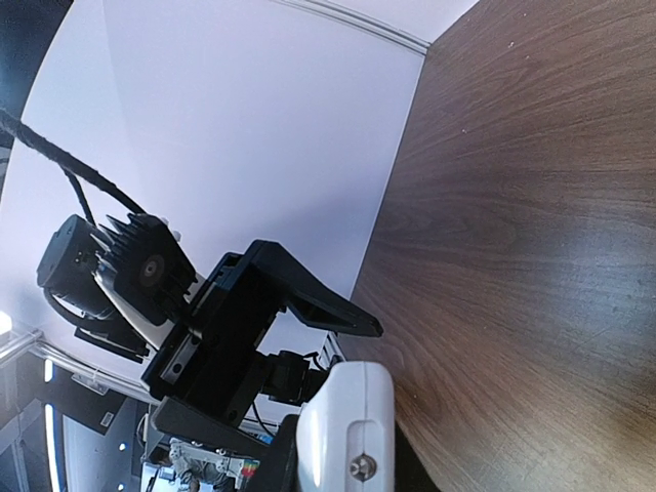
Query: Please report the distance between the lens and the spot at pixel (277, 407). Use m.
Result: Around 0.763 metres.
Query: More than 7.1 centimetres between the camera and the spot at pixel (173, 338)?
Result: yes
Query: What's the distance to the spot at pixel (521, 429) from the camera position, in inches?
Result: Close to 8.2 inches.
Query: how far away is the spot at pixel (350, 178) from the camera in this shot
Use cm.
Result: It's about 75.4 centimetres away.
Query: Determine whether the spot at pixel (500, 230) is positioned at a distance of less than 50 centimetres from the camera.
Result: yes
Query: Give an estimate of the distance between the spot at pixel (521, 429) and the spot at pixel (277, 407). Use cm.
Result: About 66.8 centimetres.
